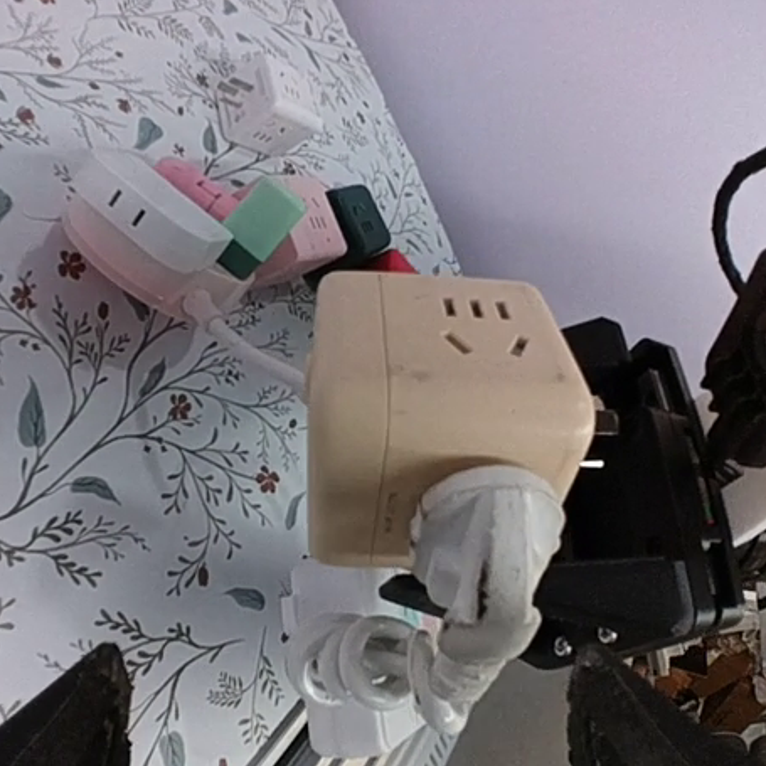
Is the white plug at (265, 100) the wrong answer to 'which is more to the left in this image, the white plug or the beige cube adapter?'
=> No.
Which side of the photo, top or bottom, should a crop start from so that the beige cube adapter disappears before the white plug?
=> Bottom.
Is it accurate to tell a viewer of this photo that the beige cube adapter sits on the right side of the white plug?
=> Yes.
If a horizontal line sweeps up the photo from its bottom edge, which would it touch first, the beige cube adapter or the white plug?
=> The beige cube adapter.
